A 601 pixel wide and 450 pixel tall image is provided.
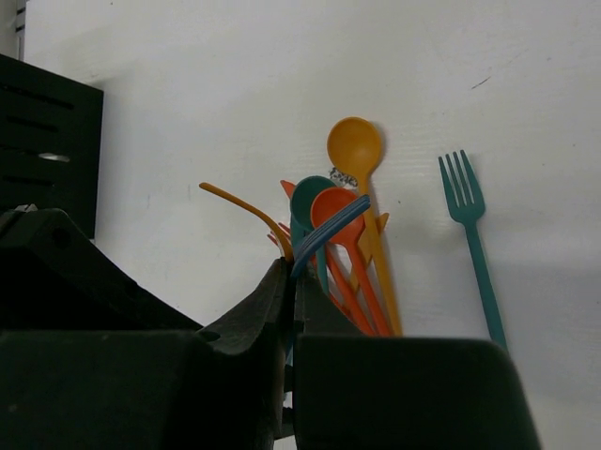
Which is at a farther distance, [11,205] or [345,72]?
[11,205]

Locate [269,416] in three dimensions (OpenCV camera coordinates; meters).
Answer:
(-0.007, 0.036, 0.067)

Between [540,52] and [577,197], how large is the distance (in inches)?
3.75

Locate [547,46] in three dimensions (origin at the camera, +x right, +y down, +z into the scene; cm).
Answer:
(15.0, -11.1, 23.0)

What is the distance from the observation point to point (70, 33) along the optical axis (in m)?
0.506

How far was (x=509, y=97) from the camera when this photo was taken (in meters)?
0.239

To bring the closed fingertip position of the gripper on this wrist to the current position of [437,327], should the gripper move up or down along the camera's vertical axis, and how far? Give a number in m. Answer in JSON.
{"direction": "down", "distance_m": 0.054}

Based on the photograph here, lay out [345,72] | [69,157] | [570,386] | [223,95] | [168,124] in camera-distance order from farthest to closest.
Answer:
[69,157], [168,124], [223,95], [345,72], [570,386]

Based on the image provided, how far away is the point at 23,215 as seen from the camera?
121 millimetres

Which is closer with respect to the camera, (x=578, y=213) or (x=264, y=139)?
(x=578, y=213)

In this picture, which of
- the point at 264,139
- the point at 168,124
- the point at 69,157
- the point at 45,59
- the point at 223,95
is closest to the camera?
the point at 264,139

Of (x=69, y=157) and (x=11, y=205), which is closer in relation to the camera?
(x=11, y=205)

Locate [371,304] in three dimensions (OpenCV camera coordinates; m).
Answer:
(0.046, 0.061, 0.272)

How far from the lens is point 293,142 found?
1.049 ft

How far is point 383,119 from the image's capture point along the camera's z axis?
0.921 feet

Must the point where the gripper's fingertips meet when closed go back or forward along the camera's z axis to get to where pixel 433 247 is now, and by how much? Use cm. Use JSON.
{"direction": "forward", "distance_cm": 11.0}

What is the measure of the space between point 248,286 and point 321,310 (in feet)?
0.835

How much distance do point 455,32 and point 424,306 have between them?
7.67 inches

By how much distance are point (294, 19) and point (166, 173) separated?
0.668ft

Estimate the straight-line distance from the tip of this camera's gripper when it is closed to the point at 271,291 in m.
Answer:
0.042

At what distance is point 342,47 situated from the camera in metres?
0.300

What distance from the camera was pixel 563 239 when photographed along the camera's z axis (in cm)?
22.2

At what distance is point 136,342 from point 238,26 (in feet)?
1.260

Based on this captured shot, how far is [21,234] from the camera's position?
0.112 m

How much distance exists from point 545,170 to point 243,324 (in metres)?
0.225

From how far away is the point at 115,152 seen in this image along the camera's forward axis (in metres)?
0.445

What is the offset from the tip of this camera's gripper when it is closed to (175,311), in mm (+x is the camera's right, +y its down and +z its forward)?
(-49, 17, 1)
